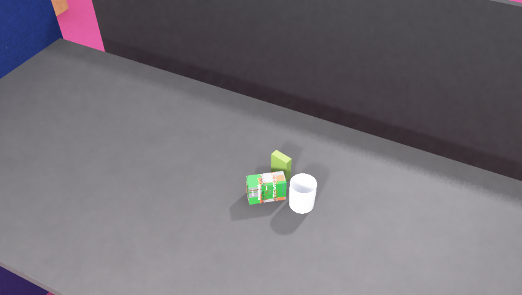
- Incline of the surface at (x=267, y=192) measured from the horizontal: 90°
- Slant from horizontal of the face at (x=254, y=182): 0°
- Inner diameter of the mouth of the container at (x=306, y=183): 5.7 cm
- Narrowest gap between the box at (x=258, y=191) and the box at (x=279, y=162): 1.7 cm
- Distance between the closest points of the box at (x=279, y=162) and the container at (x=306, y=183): 4.3 cm
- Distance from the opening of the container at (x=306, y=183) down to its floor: 6.8 cm
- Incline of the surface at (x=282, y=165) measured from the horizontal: 89°
